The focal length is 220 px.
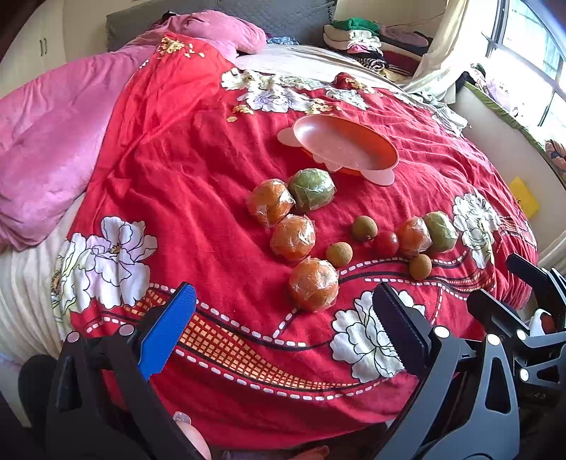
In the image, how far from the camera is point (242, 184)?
0.779 feet

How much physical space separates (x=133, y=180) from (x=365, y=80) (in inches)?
35.23

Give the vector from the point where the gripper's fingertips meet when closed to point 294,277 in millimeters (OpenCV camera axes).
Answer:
(9, 4, 29)

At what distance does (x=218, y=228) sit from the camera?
0.19 meters

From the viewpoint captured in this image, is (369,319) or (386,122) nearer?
(369,319)

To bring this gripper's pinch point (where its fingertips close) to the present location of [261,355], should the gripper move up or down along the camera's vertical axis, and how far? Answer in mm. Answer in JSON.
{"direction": "down", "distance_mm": 60}

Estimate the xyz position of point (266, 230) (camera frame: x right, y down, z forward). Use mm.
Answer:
(-15, 3, 207)

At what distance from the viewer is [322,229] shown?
21.6cm

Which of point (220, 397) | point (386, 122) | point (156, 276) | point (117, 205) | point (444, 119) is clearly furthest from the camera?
point (444, 119)

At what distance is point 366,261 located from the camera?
0.20 m

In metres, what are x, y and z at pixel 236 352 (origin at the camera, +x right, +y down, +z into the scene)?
(-0.034, 0.093, 0.139)

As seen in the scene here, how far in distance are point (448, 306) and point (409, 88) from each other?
5.756 ft

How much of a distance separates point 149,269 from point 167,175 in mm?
116

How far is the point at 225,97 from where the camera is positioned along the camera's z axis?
14.80 inches

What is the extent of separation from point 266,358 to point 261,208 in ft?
0.42

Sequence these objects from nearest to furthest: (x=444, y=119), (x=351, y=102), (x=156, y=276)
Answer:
(x=156, y=276) → (x=351, y=102) → (x=444, y=119)

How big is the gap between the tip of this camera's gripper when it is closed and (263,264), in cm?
5.1

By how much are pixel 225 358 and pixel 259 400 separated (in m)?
0.04

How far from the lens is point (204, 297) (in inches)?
6.03

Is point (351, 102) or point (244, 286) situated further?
point (351, 102)

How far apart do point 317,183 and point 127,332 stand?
198 mm

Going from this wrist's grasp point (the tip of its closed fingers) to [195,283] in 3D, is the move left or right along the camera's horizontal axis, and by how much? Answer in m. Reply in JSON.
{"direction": "left", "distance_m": 0.068}

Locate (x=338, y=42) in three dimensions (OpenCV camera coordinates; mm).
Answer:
(461, -1534, 1293)

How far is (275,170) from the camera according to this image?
0.829 feet

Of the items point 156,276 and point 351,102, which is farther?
point 351,102

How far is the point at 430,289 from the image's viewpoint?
0.595 ft

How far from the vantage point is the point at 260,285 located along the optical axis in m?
0.17
